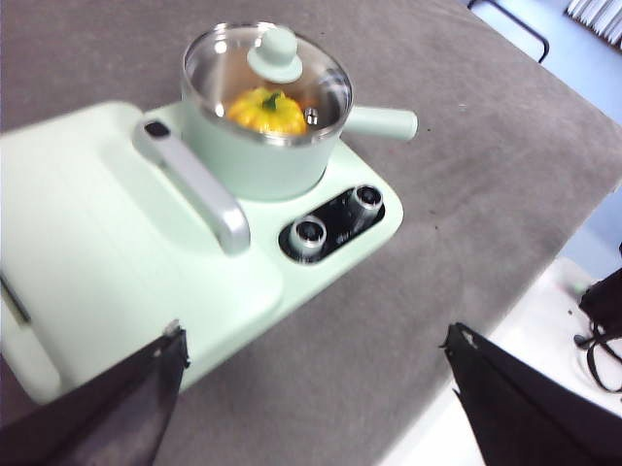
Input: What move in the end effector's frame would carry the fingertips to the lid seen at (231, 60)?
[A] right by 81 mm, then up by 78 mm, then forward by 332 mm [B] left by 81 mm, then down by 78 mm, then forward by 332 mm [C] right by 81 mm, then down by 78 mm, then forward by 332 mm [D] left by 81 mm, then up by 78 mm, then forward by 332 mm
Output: D
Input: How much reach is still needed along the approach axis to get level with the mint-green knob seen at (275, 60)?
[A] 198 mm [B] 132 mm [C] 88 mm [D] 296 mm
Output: D
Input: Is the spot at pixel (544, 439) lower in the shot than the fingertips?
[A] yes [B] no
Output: A
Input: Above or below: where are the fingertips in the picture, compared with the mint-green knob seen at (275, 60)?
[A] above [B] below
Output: B
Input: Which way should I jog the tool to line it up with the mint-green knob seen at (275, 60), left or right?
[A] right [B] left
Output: B
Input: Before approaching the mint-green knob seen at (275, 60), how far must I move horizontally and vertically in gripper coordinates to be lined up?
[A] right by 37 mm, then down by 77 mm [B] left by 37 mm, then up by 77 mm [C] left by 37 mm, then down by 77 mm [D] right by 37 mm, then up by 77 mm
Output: B
